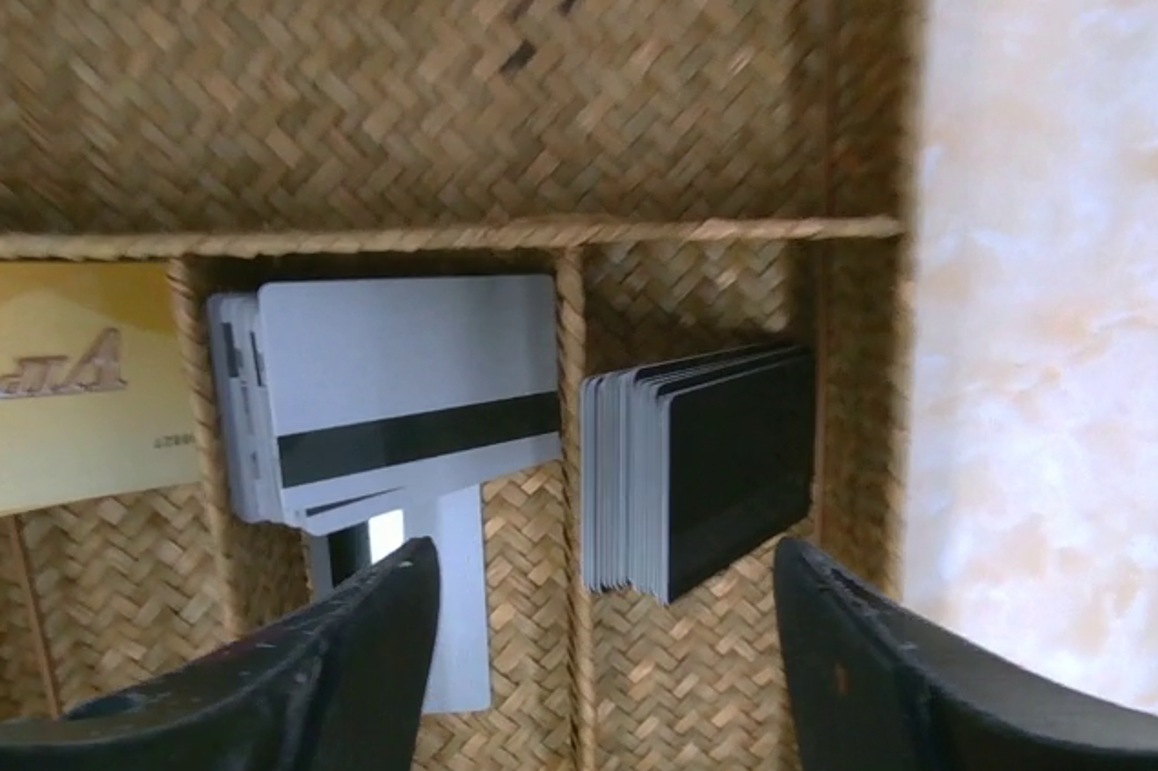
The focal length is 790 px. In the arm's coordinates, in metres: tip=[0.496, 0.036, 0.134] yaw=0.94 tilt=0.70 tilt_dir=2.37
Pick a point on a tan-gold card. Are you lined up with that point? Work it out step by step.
Tan-gold card: at (22, 409)
Where the gripper would land if lowered straight down: (587, 494)
Offset right in the image ≈ -0.139 m
Offset up in the image ≈ 0.020 m
Image right, in the arm's axes = (cos(yaw), sin(yaw)) = (cos(0.94), sin(0.94)) = (0.590, 0.808)
Image up, in the arm's axes = (-sin(yaw), cos(yaw)) = (-0.808, 0.590)
Move = offset right × image right + offset up × image up = -0.139 × (0.590, 0.808) + 0.020 × (-0.808, 0.590) = (-0.098, -0.101) m
New position = tip + move = (0.496, 0.036) + (-0.098, -0.101) = (0.398, -0.065) m
Distance to move = √((-0.098)² + (-0.101)²) = 0.141 m
Lined up (within 0.02 m)? 0.141 ≥ 0.02, so no
